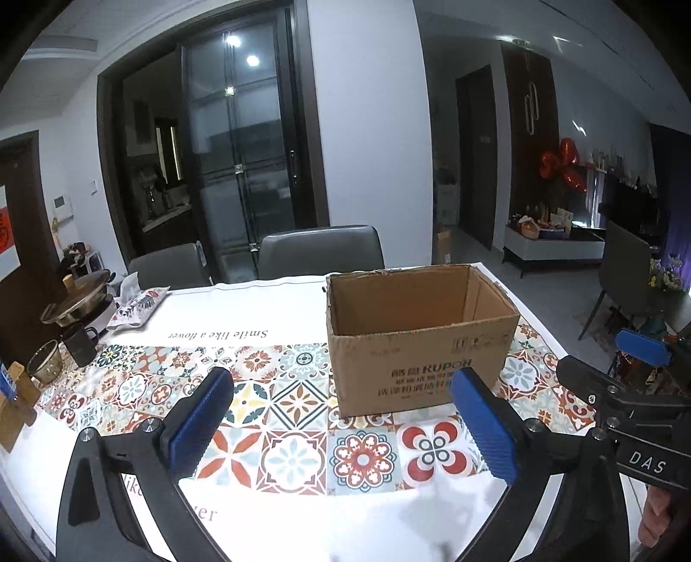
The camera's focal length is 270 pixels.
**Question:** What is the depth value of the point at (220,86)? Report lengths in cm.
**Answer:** Its depth is about 108.5 centimetres.

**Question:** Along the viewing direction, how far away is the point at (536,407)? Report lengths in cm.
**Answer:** 29.8 centimetres.

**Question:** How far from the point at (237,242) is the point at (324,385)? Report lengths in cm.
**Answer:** I get 145.3 centimetres.

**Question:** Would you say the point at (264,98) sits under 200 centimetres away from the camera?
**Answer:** yep

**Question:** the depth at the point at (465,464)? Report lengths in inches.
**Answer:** 10.1 inches.

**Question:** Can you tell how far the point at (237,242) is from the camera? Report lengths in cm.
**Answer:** Depth: 161.4 centimetres.

